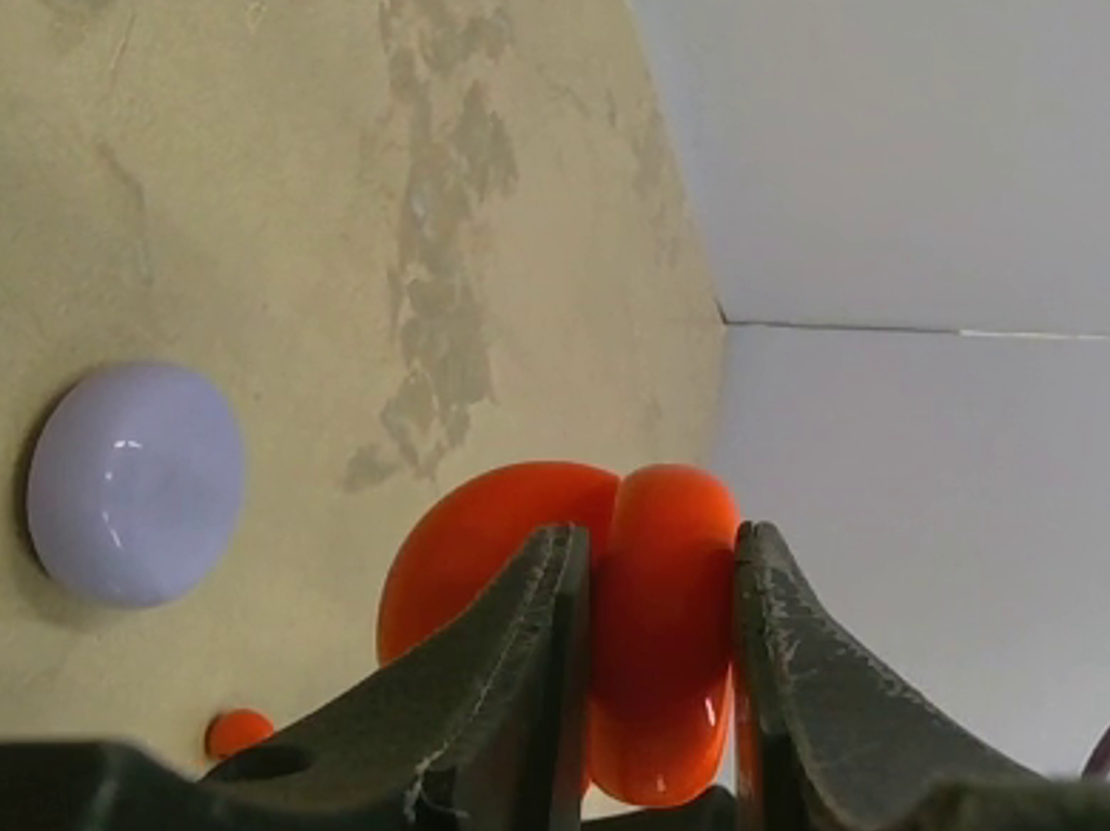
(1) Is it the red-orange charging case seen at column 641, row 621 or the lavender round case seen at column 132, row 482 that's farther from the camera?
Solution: the lavender round case
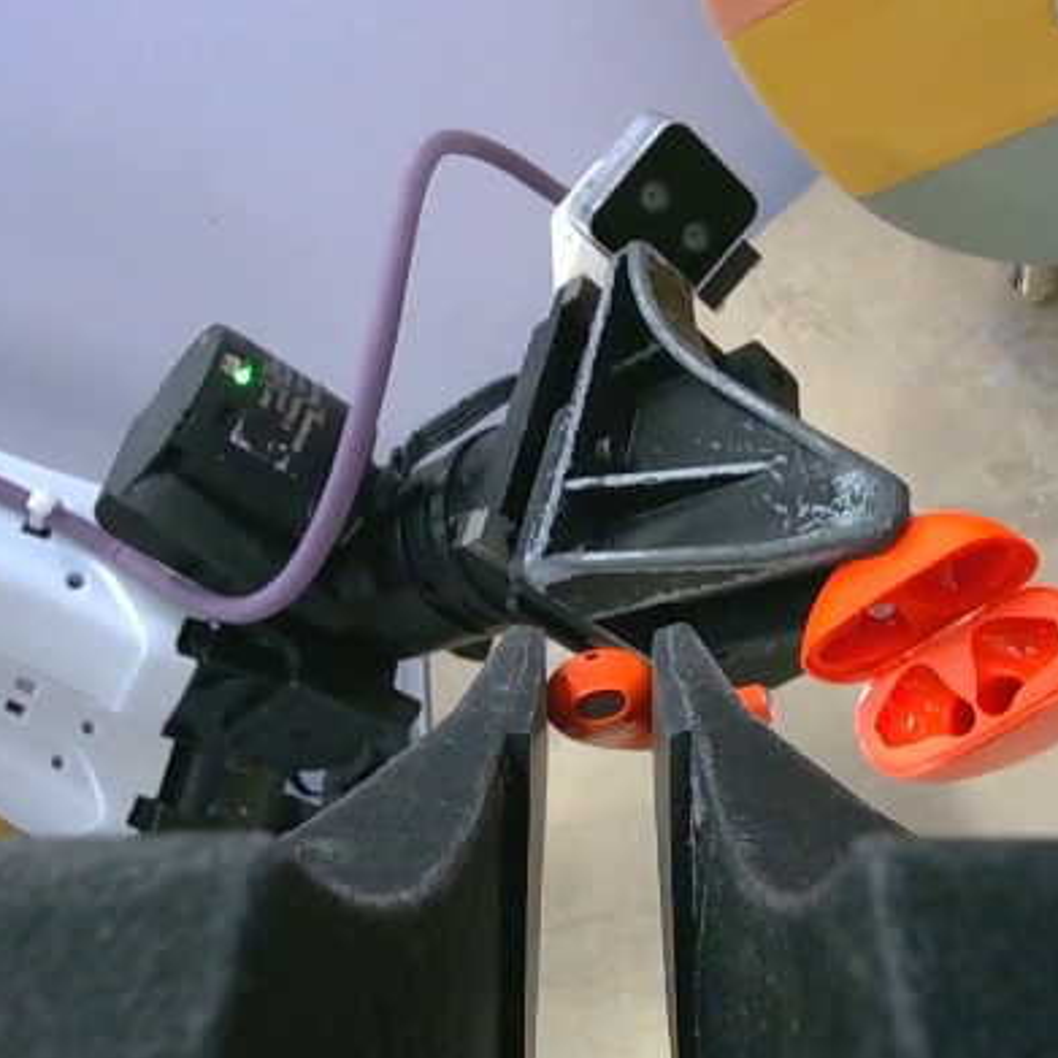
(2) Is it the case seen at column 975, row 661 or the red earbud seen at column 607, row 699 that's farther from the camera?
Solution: the case
